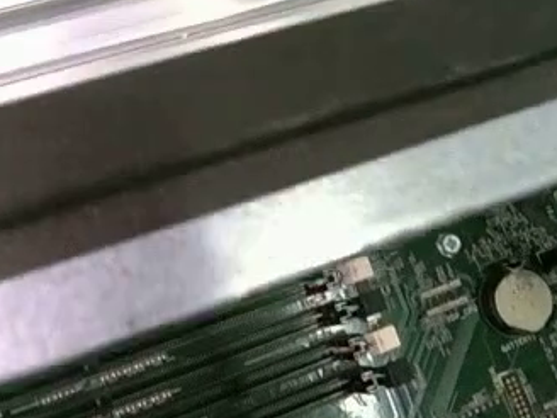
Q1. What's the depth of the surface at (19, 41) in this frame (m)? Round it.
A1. 0.22 m.

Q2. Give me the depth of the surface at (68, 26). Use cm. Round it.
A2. 22 cm.

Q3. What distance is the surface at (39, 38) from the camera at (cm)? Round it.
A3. 22 cm.

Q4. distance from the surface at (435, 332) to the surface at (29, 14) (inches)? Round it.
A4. 7 in.

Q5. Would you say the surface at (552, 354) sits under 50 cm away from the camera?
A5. Yep.

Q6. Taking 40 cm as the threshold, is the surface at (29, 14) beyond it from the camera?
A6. Nope.

